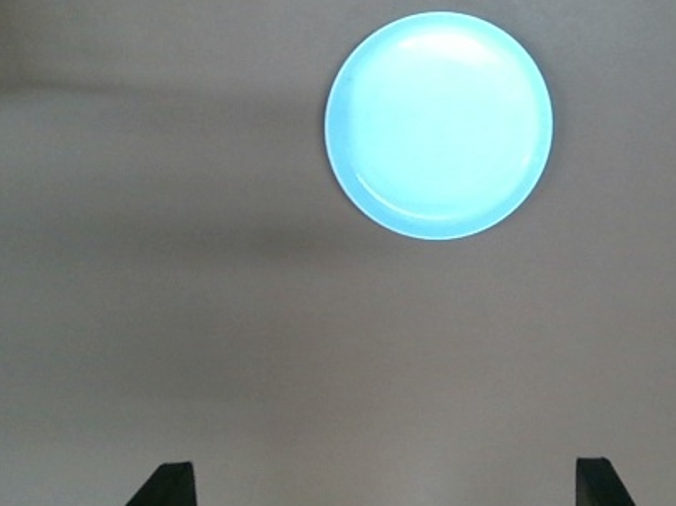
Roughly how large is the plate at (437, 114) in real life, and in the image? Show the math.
True size ≈ 18.3 cm
Opposite edges: (438, 12), (438, 238)
Size in the image = 238 - 12 = 226 px
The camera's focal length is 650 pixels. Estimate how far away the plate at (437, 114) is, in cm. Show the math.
Distance from the camera = focal length × true size / size in the image = 650 × 18.3 / 226 = 52.6 cm
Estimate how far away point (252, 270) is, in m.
0.563
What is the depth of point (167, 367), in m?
0.587
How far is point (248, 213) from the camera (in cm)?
54.8
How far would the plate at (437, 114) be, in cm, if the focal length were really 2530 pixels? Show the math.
Distance from the camera = focal length × true size / size in the image = 2530 × 18.3 / 226 = 204.9 cm
